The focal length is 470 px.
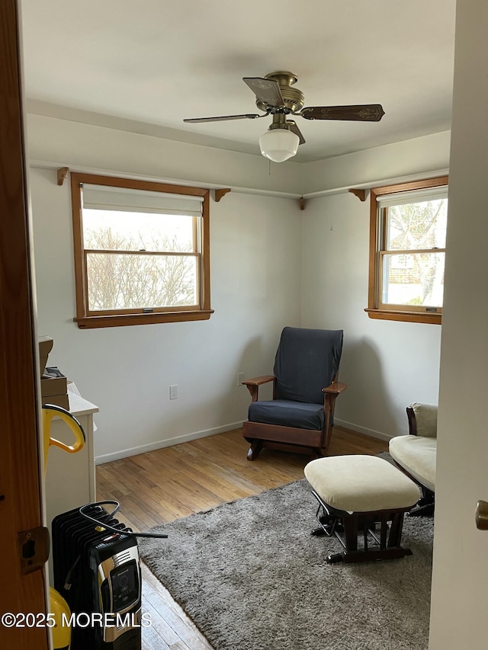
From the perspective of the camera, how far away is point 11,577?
0.67 metres

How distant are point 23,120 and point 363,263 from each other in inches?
153

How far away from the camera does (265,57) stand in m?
2.41

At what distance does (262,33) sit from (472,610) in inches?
91.1

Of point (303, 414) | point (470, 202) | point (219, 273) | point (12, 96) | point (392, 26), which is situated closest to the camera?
point (12, 96)

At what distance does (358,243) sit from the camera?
4293 millimetres

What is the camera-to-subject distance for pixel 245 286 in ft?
14.6

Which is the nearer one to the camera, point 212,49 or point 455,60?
point 455,60

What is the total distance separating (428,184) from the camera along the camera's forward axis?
3.69m

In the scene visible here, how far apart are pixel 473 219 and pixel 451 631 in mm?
1022

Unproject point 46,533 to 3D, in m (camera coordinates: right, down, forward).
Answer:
(-0.30, 0.31, 0.71)

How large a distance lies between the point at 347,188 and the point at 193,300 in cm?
169

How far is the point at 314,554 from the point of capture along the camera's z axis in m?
2.44

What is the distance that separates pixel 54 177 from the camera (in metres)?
3.29

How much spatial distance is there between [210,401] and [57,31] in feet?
9.90

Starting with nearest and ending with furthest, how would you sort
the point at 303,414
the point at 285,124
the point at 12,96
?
the point at 12,96 → the point at 285,124 → the point at 303,414

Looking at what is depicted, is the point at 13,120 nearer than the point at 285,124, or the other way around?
the point at 13,120

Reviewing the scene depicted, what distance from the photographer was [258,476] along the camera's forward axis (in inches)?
135

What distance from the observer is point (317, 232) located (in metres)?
4.66

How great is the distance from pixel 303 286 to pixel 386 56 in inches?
106

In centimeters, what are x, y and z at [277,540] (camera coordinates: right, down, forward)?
(18, 117, 257)

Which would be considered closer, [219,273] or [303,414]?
[303,414]

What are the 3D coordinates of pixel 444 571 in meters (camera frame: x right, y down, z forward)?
(0.51, 0.63, 1.21)
